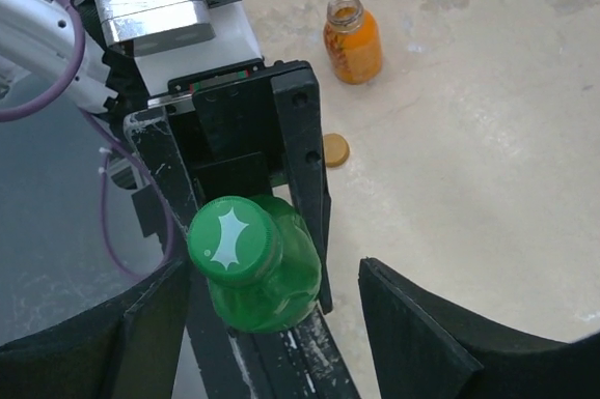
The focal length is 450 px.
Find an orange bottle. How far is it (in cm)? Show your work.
Pixel: (351, 26)
Edges: (325, 43), (378, 34)
Apparent span = √((378 − 325)² + (43 − 34)²) = 54 px
Actual span ≈ 6.0 cm
Depth = focal length × actual span ÷ apparent span = 450 × 6.0 ÷ 54 = 50.0 cm
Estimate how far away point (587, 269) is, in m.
0.427
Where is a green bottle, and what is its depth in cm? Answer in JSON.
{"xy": [249, 244], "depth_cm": 14.9}
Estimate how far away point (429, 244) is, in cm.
47.9
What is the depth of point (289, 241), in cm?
18.5
